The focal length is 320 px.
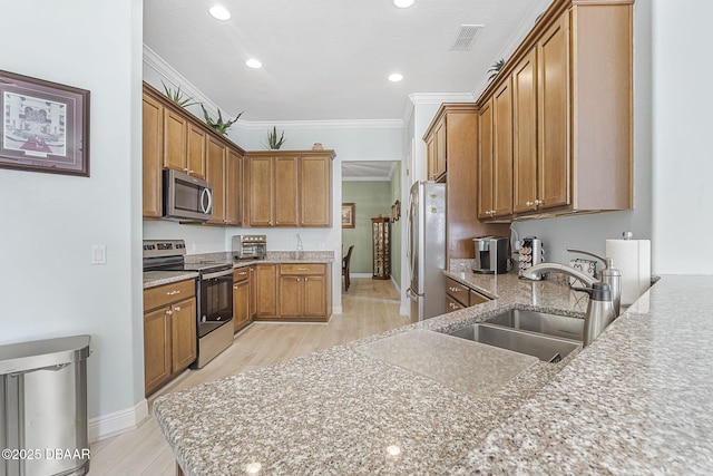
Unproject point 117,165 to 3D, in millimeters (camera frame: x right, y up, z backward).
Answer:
(-1447, 438, -1930)

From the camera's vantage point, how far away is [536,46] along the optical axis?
1893 millimetres

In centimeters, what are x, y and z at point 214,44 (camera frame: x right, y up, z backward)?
(-132, 181, -297)

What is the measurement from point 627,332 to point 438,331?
0.55m

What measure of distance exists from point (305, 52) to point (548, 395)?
3.45 meters

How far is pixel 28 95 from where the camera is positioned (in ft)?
5.49

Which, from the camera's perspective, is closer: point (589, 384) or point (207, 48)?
point (589, 384)

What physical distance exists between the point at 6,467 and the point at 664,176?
3240 millimetres

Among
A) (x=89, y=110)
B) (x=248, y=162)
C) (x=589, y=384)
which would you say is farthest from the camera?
(x=248, y=162)

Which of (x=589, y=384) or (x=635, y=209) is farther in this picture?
(x=635, y=209)

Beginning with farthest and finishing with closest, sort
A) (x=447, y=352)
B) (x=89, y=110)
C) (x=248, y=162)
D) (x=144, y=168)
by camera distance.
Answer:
(x=248, y=162), (x=144, y=168), (x=89, y=110), (x=447, y=352)

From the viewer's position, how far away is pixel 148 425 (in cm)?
203

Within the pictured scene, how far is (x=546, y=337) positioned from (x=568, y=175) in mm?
863

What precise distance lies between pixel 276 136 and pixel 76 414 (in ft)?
13.7

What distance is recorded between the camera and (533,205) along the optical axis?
6.52 feet

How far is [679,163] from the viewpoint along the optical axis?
4.55ft

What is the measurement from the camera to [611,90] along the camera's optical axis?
61.9 inches

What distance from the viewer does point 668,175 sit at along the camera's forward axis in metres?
1.41

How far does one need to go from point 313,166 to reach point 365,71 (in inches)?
61.9

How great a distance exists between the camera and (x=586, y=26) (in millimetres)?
1560

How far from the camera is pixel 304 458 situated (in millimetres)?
449

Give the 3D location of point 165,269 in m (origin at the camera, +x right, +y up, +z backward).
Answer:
(-1.85, -0.30, -3.09)

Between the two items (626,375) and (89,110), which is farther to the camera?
(89,110)
